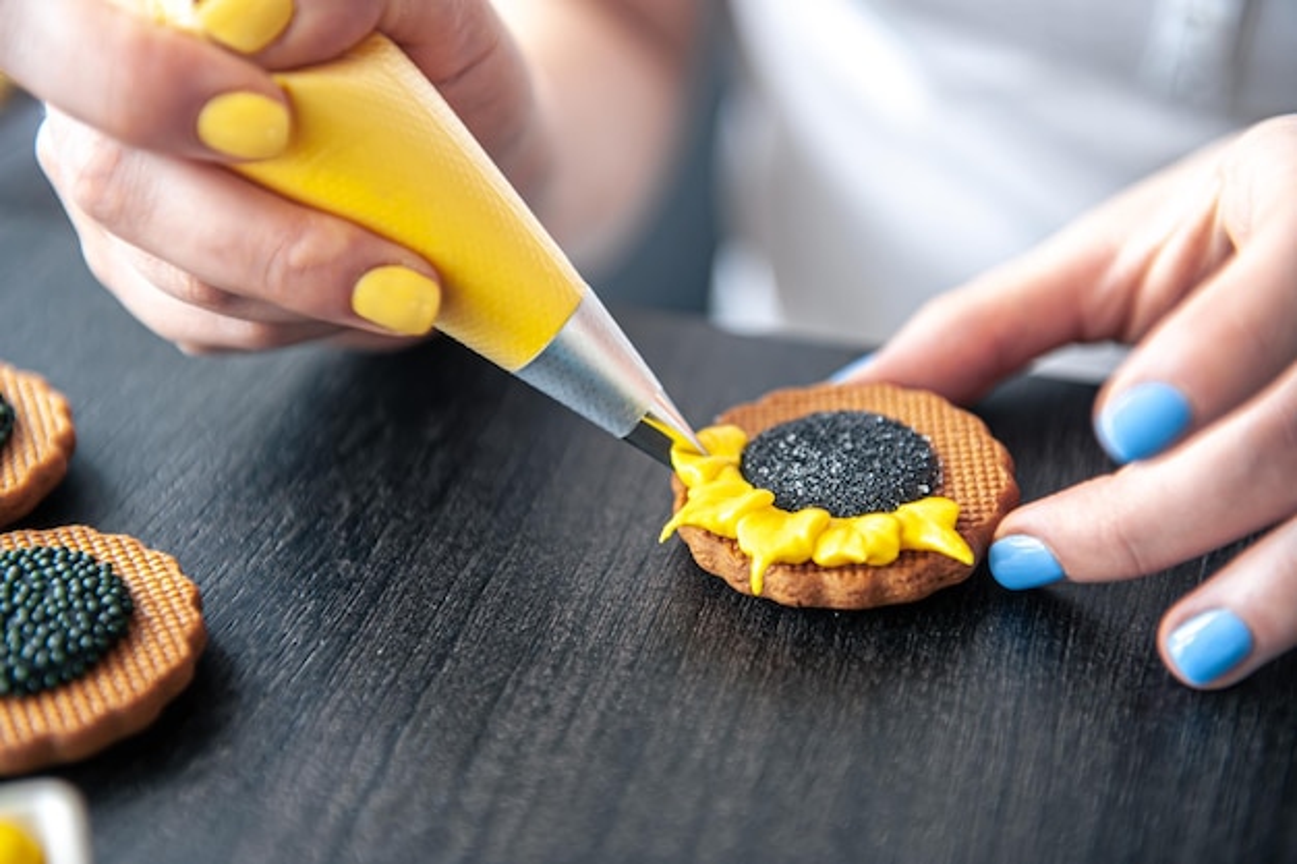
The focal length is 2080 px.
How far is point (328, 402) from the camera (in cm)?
42.4
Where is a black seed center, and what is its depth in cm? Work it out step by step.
Location: (842, 463)
Edge pixels: (742, 461), (939, 467)
Size in pixels = √((939 - 742)² + (467 - 461)²) = 197 px
Physical size ≈ 3.5 cm
Depth = focal length · physical size / size in pixels = 2080 · 3.5 / 197 = 37.0 cm
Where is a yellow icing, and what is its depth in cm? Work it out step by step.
Location: (806, 525)
Edge pixels: (678, 475), (972, 558)
Size in pixels = √((972 - 678)² + (558 - 475)²) = 305 px
Physical size ≈ 5.3 cm
Depth = focal length · physical size / size in pixels = 2080 · 5.3 / 305 = 36.1 cm
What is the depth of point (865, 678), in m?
0.34
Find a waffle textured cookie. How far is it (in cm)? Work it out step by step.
Location: (910, 566)
Edge pixels: (690, 550), (1010, 463)
Size in pixels = √((1010 - 690)² + (550 - 463)²) = 332 px
Physical size ≈ 5.8 cm
Depth = focal length · physical size / size in pixels = 2080 · 5.8 / 332 = 36.3 cm
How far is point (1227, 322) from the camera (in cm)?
32.6
